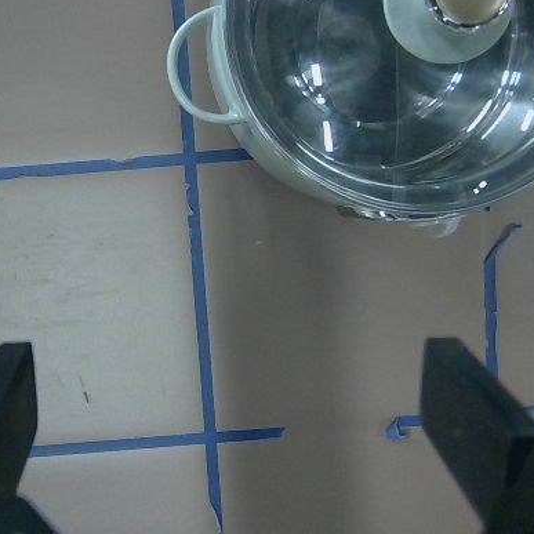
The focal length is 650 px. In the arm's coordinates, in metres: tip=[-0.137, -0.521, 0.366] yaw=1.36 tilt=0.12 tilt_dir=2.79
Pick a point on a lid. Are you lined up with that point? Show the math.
Lid: at (420, 15)
Spot straight below the gripper: (198, 210)
Gap right in the picture ≈ 0.113 m
Gap up in the picture ≈ 0.118 m
Picture right, in the arm's axes = (cos(yaw), sin(yaw)) = (cos(1.36), sin(1.36)) = (0.209, 0.978)
Picture up, in the arm's axes = (-sin(yaw), cos(yaw)) = (-0.978, 0.209)
Move = gap right · picture right + gap up · picture up = 0.113 · (0.209, 0.978) + 0.118 · (-0.978, 0.209) = (-0.092, 0.135) m
Target = tip + move = (-0.137, -0.521) + (-0.092, 0.135) = (-0.229, -0.386) m
Distance to move = √((-0.092)² + 0.135²) = 0.163 m
Lined up (within 0.02 m)? 0.163 ≥ 0.02, so no
